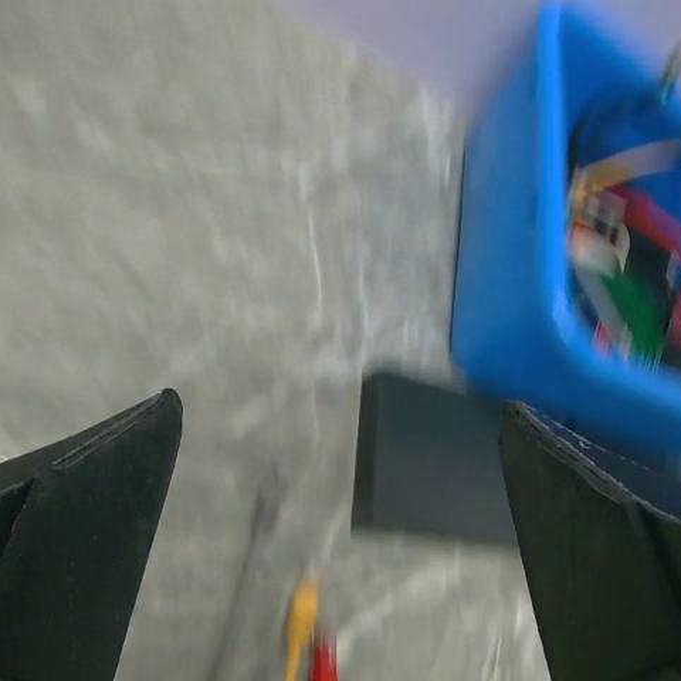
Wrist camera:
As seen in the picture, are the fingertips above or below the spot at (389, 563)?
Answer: above
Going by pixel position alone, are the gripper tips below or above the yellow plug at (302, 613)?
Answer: above
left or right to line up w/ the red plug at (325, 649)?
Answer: left
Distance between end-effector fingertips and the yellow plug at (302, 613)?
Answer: 17.7 centimeters
